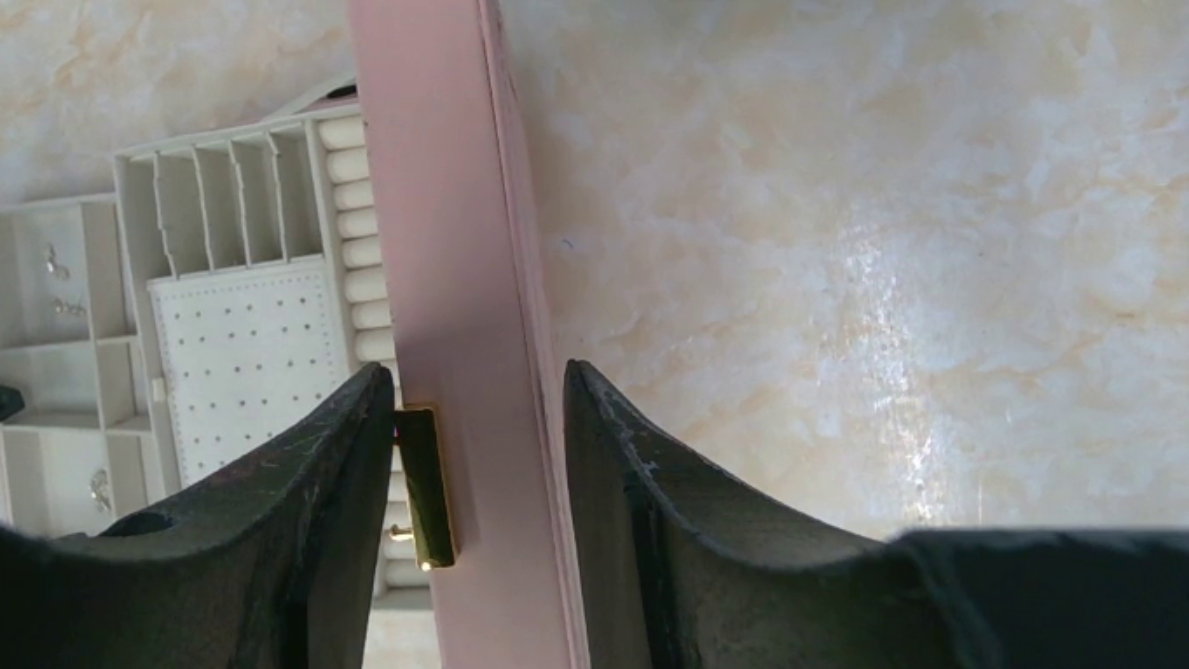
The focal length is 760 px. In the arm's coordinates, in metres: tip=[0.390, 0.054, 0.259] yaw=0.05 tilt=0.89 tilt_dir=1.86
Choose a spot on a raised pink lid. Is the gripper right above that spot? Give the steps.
Raised pink lid: at (449, 196)
Where the gripper would land: (478, 374)
Error right in the picture: about -0.003 m
Error up in the picture: about 0.034 m
Picture right, in the arm's axes = (cos(yaw), sin(yaw)) = (cos(0.05), sin(0.05)) = (0.999, 0.050)
Picture up, in the arm's axes = (-sin(yaw), cos(yaw)) = (-0.050, 0.999)
Move = error right * picture right + error up * picture up = -0.003 * (0.999, 0.050) + 0.034 * (-0.050, 0.999) = (-0.005, 0.034) m
New position = tip + move = (0.390, 0.054) + (-0.005, 0.034) = (0.385, 0.088) m
Distance to move = sqrt((-0.005)^2 + 0.034^2) = 0.034 m
Lined up (within 0.02 m)? 0.034 >= 0.02, so no
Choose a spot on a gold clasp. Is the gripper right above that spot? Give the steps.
Gold clasp: at (425, 484)
Where the gripper would land: (478, 374)
Error right in the picture: about -0.009 m
Error up in the picture: about -0.022 m
Picture right, in the arm's axes = (cos(yaw), sin(yaw)) = (cos(0.05), sin(0.05)) = (0.999, 0.050)
Picture up, in the arm's axes = (-sin(yaw), cos(yaw)) = (-0.050, 0.999)
Move = error right * picture right + error up * picture up = -0.009 * (0.999, 0.050) + (-0.022) * (-0.050, 0.999) = (-0.008, -0.022) m
New position = tip + move = (0.390, 0.054) + (-0.008, -0.022) = (0.382, 0.032) m
Distance to move = sqrt((-0.008)^2 + (-0.022)^2) = 0.023 m
Lined up (within 0.02 m)? 0.023 >= 0.02, so no
